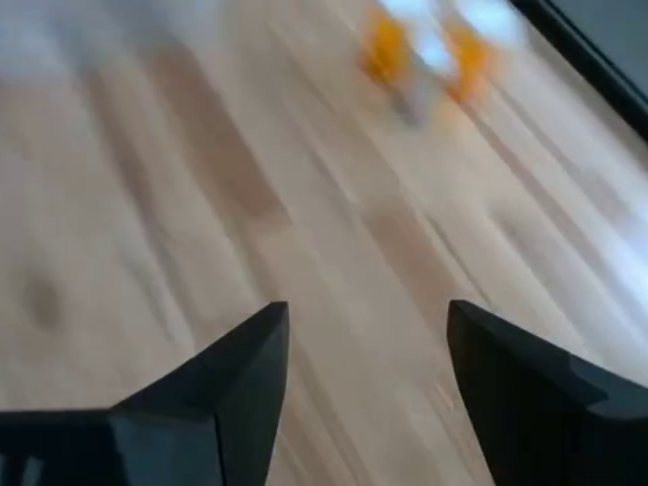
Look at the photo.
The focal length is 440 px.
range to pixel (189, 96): 327 millimeters
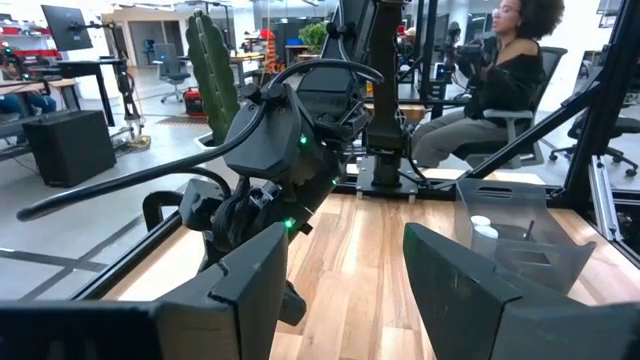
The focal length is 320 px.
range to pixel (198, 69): 560 millimeters
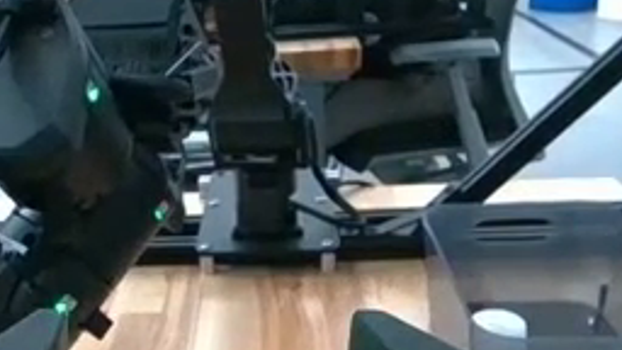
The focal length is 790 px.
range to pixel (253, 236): 734 millimeters
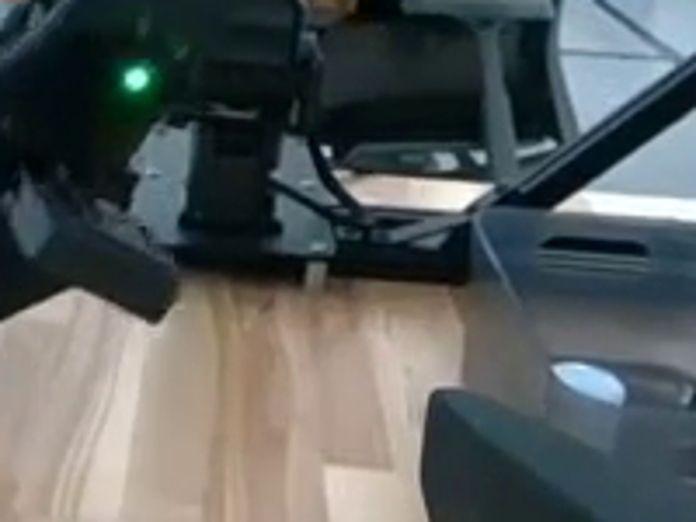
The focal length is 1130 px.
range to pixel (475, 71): 1756 millimeters
